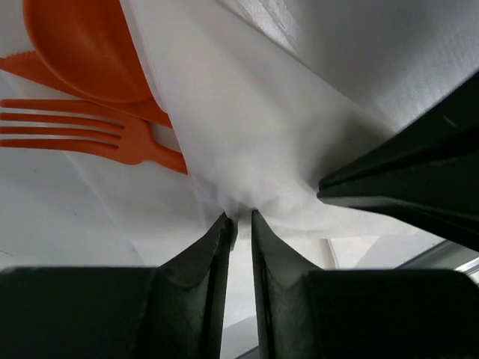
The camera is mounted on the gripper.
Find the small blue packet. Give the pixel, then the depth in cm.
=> I can't find the small blue packet in this picture.
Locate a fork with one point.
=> (90,133)
